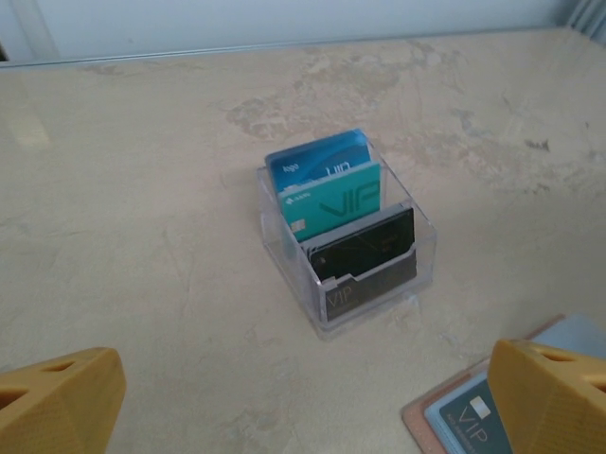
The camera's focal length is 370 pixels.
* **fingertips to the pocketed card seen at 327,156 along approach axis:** 0.21 m
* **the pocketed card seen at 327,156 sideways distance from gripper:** Right: 0.02 m
